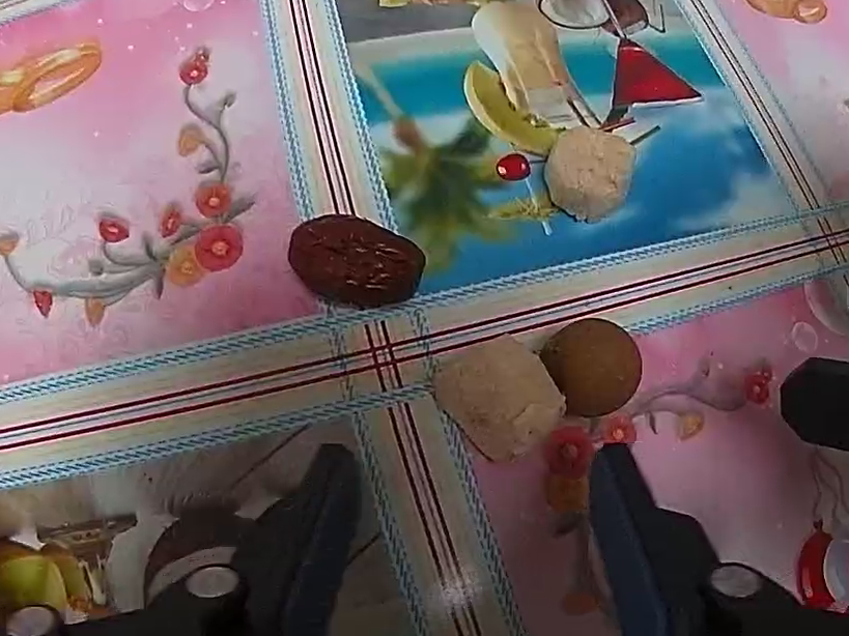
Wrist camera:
The object referred to as the dark wrinkled dried date seen at (x=357, y=262) is roughly 3.0 centimeters long.
The width across the dark wrinkled dried date seen at (x=357, y=262) works out to 1.9 centimeters.
The dark wrinkled dried date seen at (x=357, y=262) appears at a camera distance of 13.4 centimeters.
